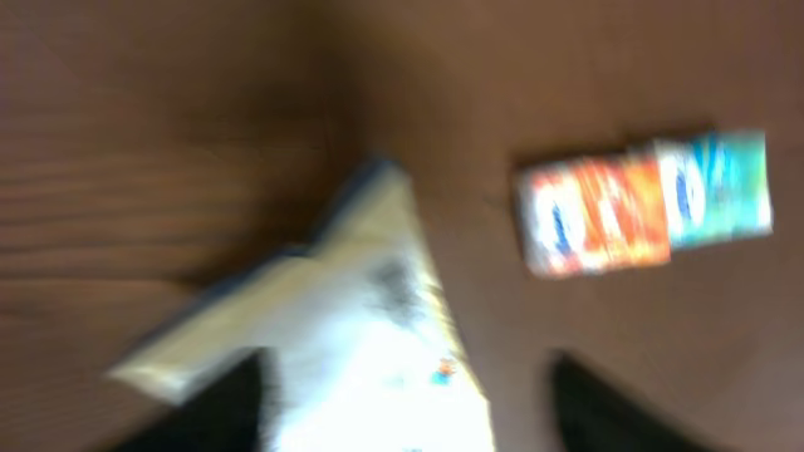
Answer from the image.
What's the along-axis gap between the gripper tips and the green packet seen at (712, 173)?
14.7 centimeters
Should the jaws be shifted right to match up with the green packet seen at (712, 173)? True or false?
true
